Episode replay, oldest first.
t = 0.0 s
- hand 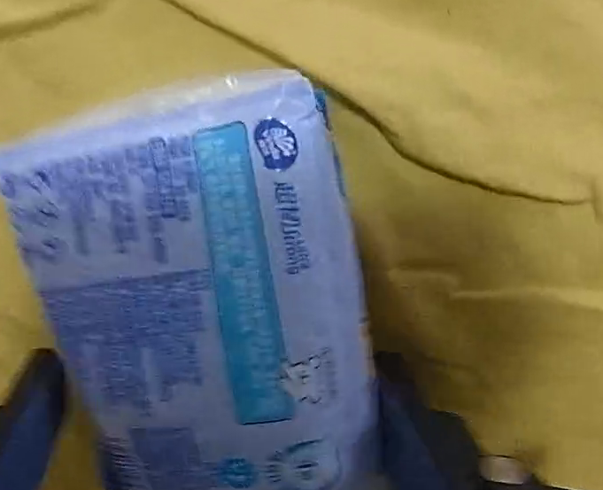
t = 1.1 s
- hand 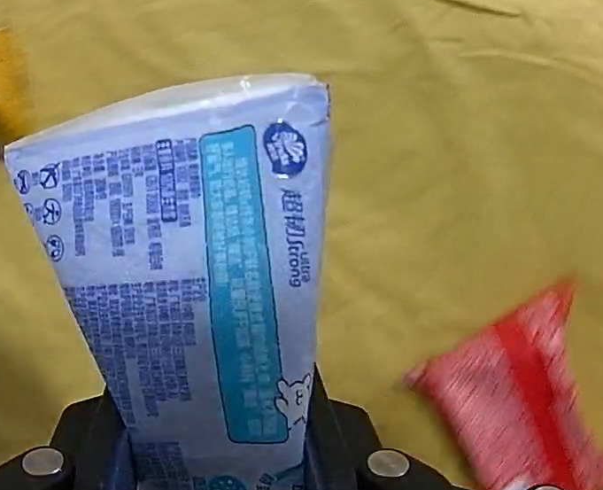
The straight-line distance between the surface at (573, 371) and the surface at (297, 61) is 7 inches.
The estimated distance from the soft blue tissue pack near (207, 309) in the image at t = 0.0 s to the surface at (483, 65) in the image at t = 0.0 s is 3 inches.
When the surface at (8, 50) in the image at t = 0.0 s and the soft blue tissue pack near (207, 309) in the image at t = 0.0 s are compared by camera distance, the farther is the surface at (8, 50) in the image at t = 0.0 s.
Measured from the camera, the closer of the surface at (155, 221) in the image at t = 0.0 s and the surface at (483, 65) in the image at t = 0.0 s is the surface at (155, 221) in the image at t = 0.0 s.
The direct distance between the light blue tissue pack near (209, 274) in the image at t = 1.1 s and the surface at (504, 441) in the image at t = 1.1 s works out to 7 inches.
